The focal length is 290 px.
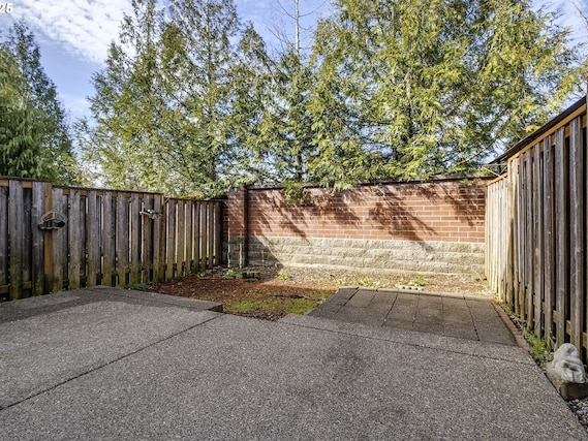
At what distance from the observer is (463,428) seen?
4.55 feet

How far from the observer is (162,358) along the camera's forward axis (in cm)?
210

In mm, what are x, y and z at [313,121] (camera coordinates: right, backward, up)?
(487, -7204, 2460)

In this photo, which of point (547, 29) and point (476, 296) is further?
point (547, 29)

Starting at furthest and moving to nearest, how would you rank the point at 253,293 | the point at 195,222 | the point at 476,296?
the point at 195,222, the point at 253,293, the point at 476,296

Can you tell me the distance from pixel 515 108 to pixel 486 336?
4982 millimetres

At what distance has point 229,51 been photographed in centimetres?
915

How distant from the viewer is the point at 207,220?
730 centimetres

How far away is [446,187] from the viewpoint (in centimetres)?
577

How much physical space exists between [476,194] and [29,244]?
7343 mm

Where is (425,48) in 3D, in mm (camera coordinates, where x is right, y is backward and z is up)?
(2746, -6051, 3609)

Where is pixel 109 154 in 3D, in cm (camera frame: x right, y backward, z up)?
(-625, -986, 223)

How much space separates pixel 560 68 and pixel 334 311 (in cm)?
644

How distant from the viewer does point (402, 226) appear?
20.1 feet

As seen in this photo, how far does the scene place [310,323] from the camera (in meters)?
2.90

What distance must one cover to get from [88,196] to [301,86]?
544 cm

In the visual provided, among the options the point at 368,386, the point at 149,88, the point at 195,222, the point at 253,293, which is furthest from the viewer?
the point at 149,88

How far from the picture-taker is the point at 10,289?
3753 millimetres

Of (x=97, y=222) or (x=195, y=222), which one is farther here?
(x=195, y=222)

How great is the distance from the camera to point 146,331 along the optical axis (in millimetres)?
2637

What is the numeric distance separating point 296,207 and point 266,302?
121 inches

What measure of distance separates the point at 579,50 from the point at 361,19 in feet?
14.5

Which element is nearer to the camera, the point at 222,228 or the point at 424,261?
the point at 424,261
